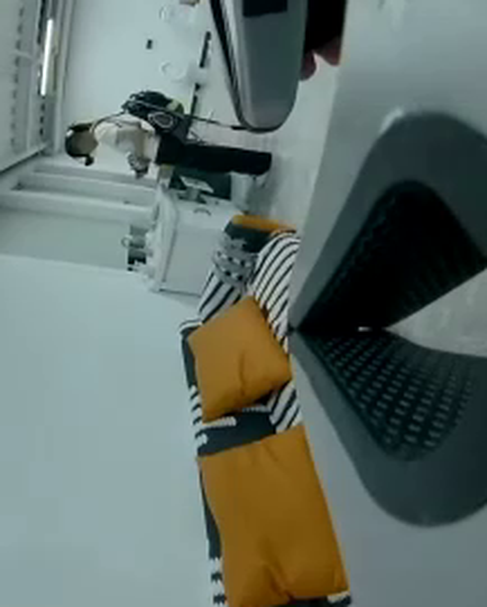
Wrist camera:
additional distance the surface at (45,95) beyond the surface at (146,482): 3.1m
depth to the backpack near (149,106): 2.1m
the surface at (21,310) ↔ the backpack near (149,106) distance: 1.6m
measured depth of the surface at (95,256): 2.6m
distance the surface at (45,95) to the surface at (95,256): 3.7m
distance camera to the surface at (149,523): 0.9m
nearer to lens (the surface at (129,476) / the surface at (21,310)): The surface at (129,476)
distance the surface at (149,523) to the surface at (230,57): 1.1m
